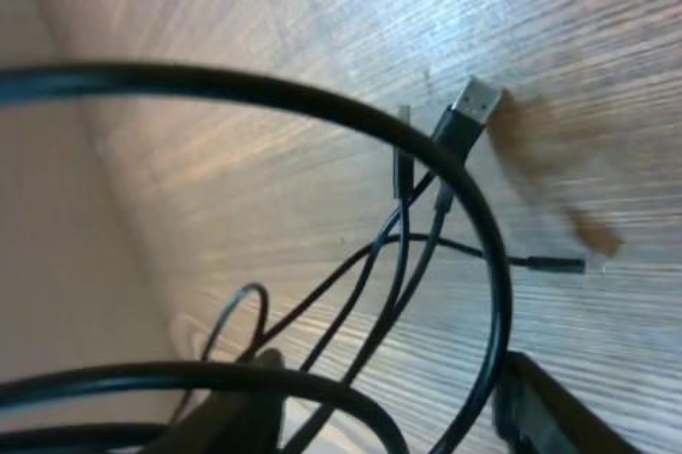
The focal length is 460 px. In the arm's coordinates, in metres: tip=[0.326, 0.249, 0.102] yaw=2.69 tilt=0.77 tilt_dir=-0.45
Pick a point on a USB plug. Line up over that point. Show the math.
USB plug: pixel (476, 98)
Where the gripper would land: (610, 207)
Error right in the image ≈ -0.056 m
Error up in the image ≈ 0.032 m
Image right, in the arm's axes = (cos(yaw), sin(yaw)) = (cos(2.69), sin(2.69)) = (-0.900, 0.436)
Image up, in the arm's axes = (-sin(yaw), cos(yaw)) = (-0.436, -0.900)
Move = error right × image right + error up × image up = -0.056 × (-0.900, 0.436) + 0.032 × (-0.436, -0.900) = (0.036, -0.053) m
New position = tip + move = (0.326, 0.249) + (0.036, -0.053) = (0.362, 0.196) m
Distance to move = √(0.036² + (-0.053)²) = 0.064 m
Lined up to begin with (within 0.02 m)? 0.064 ≥ 0.02, so no
